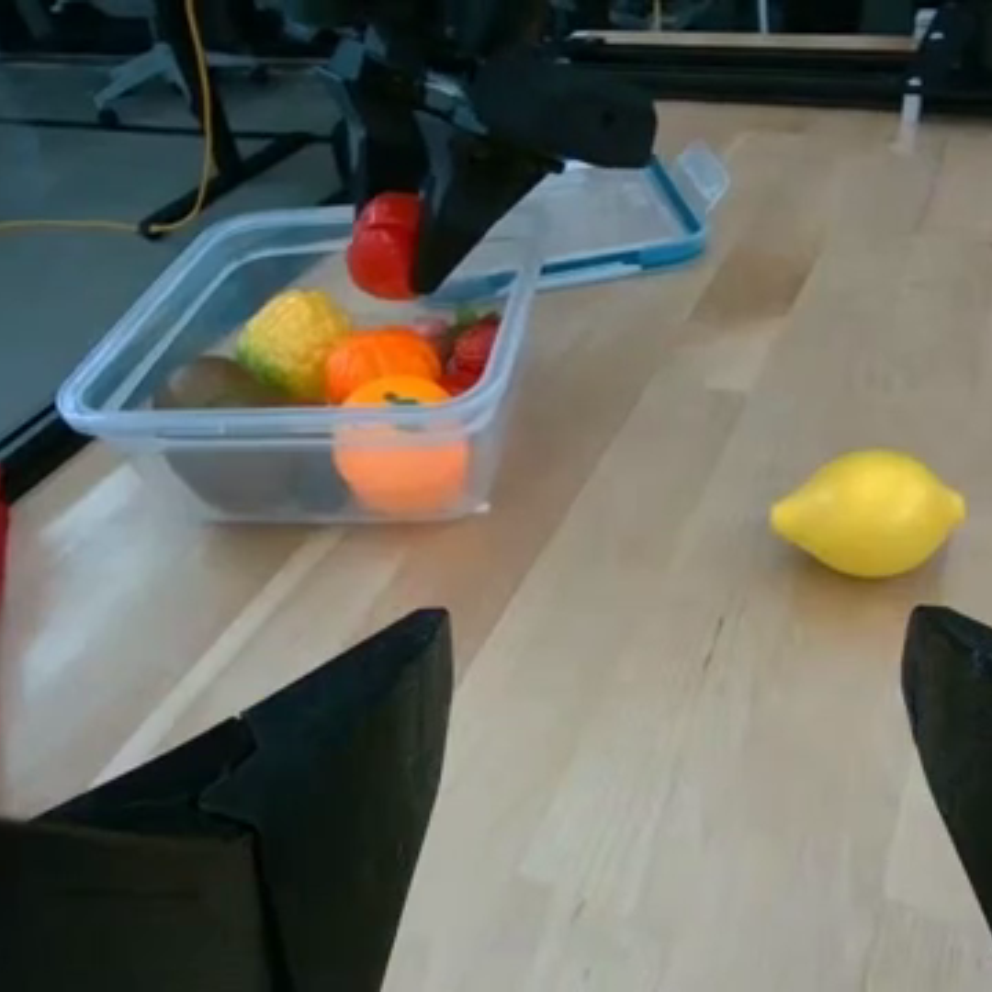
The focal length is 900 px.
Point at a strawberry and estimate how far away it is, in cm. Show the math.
Location: (384, 246)
Opposite edges: (379, 295), (387, 194)
Apparent span = sqrt((387 - 379)^2 + (295 - 194)^2) = 101 px
True span: about 4.2 cm
Depth = focal length * true span / apparent span = 900 * 4.2 / 101 = 37.4 cm
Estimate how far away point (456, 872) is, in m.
0.245
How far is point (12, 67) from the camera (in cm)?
410.4
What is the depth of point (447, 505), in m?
0.346
